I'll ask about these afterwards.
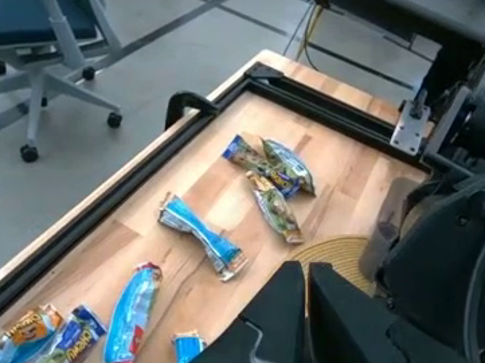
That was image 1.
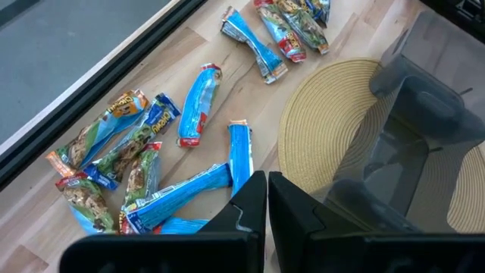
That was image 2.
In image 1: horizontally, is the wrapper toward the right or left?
Left.
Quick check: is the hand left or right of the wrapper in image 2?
Right.
